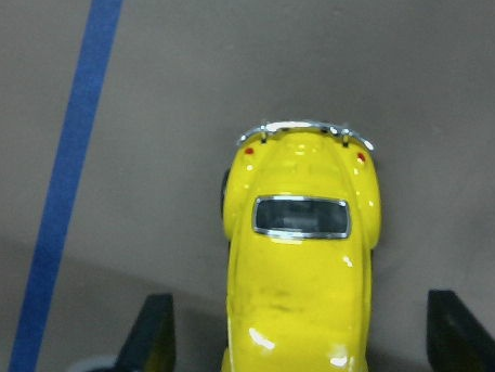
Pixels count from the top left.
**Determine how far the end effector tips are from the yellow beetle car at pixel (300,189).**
around 1.8 in

